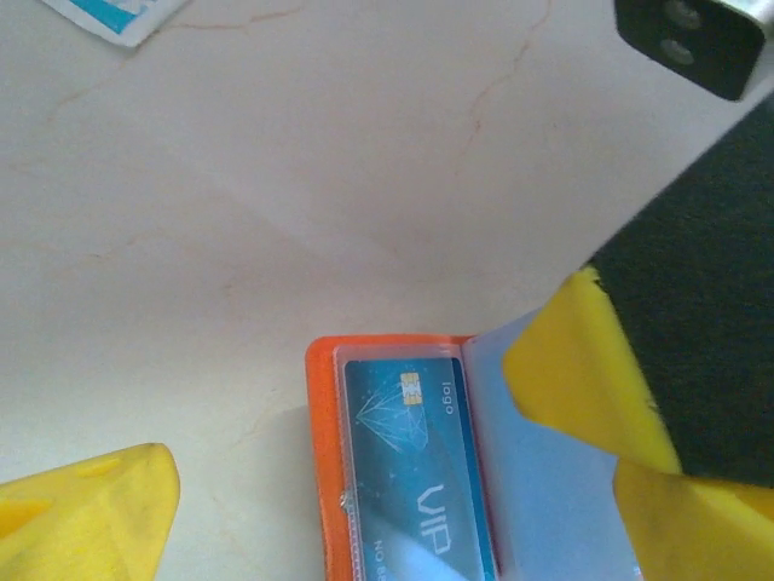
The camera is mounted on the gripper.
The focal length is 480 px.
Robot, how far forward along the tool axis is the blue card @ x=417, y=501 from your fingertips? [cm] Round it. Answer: In the gripper's forward direction, the gap from the tips to the blue card @ x=417, y=501 measures 4 centimetres.
